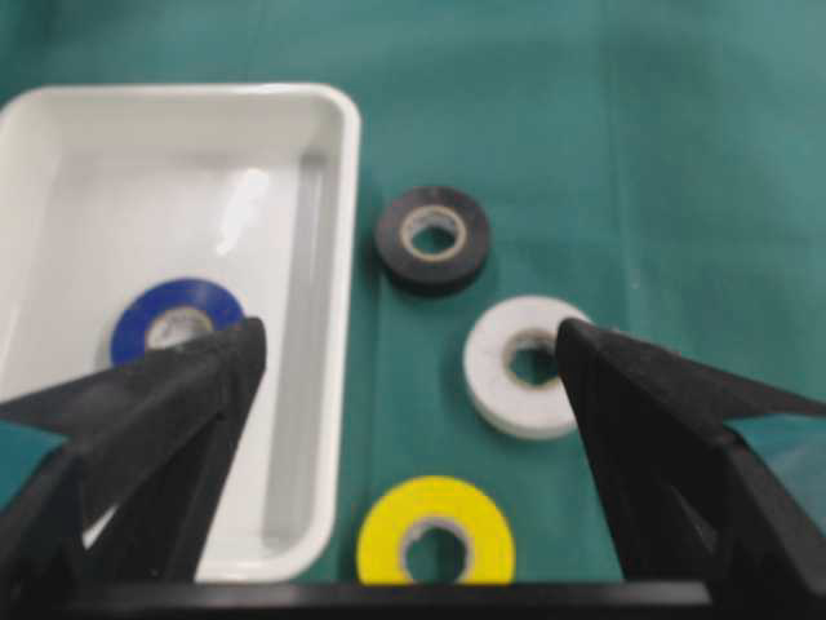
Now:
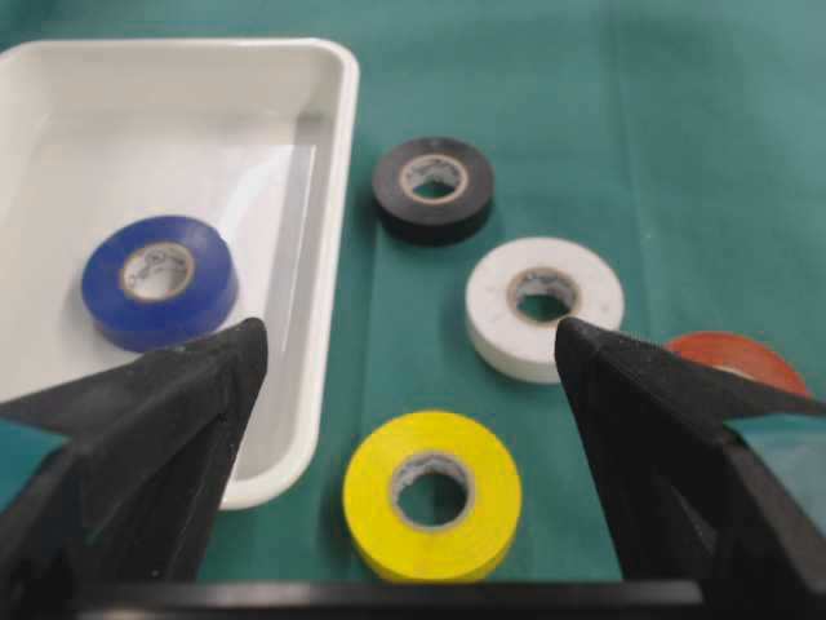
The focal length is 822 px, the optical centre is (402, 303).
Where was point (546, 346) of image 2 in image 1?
[537, 411]
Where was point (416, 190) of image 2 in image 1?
[416, 245]
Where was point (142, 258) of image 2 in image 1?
[165, 322]
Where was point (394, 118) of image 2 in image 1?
[393, 160]
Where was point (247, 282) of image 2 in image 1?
hidden
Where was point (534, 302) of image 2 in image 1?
[527, 363]
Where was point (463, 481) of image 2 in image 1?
[463, 544]
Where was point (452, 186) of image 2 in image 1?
[451, 241]
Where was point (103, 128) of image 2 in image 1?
[114, 174]
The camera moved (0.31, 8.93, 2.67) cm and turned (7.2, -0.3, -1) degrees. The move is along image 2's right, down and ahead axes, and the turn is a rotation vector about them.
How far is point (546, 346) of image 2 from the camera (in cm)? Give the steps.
Match in image 1: (537, 411)
Lens distortion: small
With the camera's turn undone = (537, 411) rotated by (-7.2, 0.3, 1) degrees = (542, 521)
Shift in y = 521 - 346 = 175 px
Pixels from centre = 521 - 303 = 218 px
Depth = (focal length * move down - pixels from centre * move ahead) / shift = (822 * 8.93 - 218 * 2.67) / 175 = (7340.46 - 582.06) / 175 = 6758.4 / 175 = 38.6 cm
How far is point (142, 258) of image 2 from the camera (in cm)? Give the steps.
Match in image 1: (165, 322)
Lens distortion: small
With the camera's turn undone = (165, 322) rotated by (-7.2, 0.3, 1) degrees = (166, 422)
Shift in y = 422 - 258 = 164 px
Pixels from centre = 422 - 303 = 119 px
Depth = (focal length * move down - pixels from centre * move ahead) / shift = (822 * 8.93 - 119 * 2.67) / 164 = (7340.46 - 317.73) / 164 = 7022.73 / 164 = 42.8 cm
